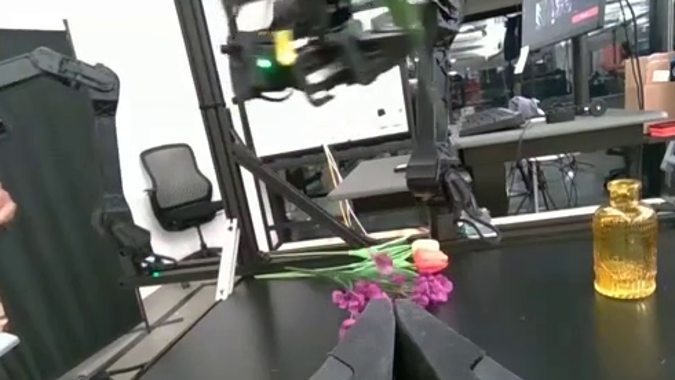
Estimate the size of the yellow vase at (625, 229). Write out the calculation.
Real span ≈ 13.5 cm
Edges: (625, 179), (625, 298)
Span in pixels = 298 − 179 = 119 px
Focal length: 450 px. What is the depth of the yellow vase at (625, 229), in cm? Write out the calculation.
Depth = focal length × real span / span in pixels = 450 × 13.5 / 119 = 51.1 cm
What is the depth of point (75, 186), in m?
2.383
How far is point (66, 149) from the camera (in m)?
2.353
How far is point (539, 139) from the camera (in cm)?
104.6
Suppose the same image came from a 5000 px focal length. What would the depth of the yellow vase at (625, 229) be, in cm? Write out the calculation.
Depth = focal length × real span / span in pixels = 5000 × 13.5 / 119 = 567.2 cm
